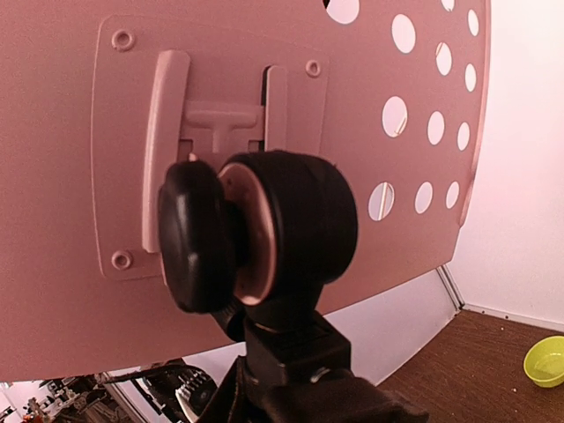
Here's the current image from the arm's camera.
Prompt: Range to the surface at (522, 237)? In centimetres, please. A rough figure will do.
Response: ~51 cm.

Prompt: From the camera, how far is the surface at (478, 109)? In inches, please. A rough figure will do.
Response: ~6 in.

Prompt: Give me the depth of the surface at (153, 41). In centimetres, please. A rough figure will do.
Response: ~7 cm.

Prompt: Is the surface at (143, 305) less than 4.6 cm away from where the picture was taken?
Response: No.

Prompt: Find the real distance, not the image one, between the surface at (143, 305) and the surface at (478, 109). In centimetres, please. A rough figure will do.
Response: ~21 cm.

